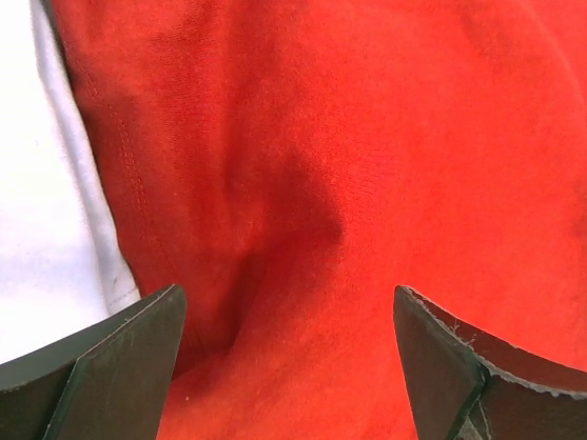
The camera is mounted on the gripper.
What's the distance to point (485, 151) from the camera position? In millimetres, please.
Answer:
Point (485, 151) sits about 287 mm away.
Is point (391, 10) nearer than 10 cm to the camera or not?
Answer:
no
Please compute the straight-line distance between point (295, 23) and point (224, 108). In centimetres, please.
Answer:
Somewhere around 6.0 cm.
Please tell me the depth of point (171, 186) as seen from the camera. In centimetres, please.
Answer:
About 21.3 cm from the camera.
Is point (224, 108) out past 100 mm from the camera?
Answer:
yes
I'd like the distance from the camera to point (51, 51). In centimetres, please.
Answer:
17.3 cm or so.
